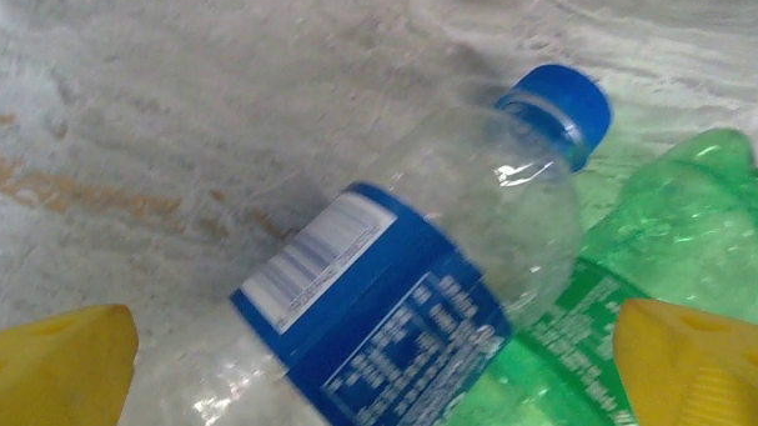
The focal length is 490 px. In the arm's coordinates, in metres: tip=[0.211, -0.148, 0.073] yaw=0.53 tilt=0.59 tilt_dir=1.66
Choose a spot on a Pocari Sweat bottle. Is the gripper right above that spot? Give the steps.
Pocari Sweat bottle: pixel (364, 331)
Where the gripper would land: (369, 327)
Error right in the image: about -0.001 m
Error up in the image: about -0.002 m
Image right, in the arm's axes = (cos(yaw), sin(yaw)) = (cos(0.53), sin(0.53)) = (0.863, 0.506)
Image up, in the arm's axes = (-sin(yaw), cos(yaw)) = (-0.506, 0.863)
Move = error right * image right + error up * image up = -0.001 * (0.863, 0.506) + (-0.002) * (-0.506, 0.863) = (0.000, -0.002) m
Goal = tip + move = (0.211, -0.148) + (0.000, -0.002) = (0.211, -0.150) m
Distance to move = sqrt(0.000^2 + (-0.002)^2) = 0.002 m
Lined up (within 0.02 m)? 0.002 < 0.02, so yes
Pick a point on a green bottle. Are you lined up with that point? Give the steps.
Green bottle: pixel (677, 241)
Where the gripper would land: (369, 327)
Error right in the image: about 0.093 m
Error up in the image: about 0.010 m
Image right, in the arm's axes = (cos(yaw), sin(yaw)) = (cos(0.53), sin(0.53)) = (0.863, 0.506)
Image up, in the arm's axes = (-sin(yaw), cos(yaw)) = (-0.506, 0.863)
Move = error right * image right + error up * image up = 0.093 * (0.863, 0.506) + 0.010 * (-0.506, 0.863) = (0.075, 0.056) m
Goal = tip + move = (0.211, -0.148) + (0.075, 0.056) = (0.286, -0.092) m
Distance to move = sqrt(0.075^2 + 0.056^2) = 0.094 m
Lined up (within 0.02 m)? 0.094 >= 0.02, so no
